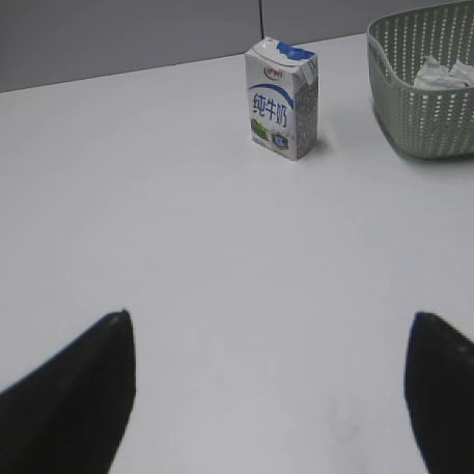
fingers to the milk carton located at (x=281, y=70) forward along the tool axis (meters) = 0.375
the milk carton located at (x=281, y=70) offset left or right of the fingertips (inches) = right 0.7
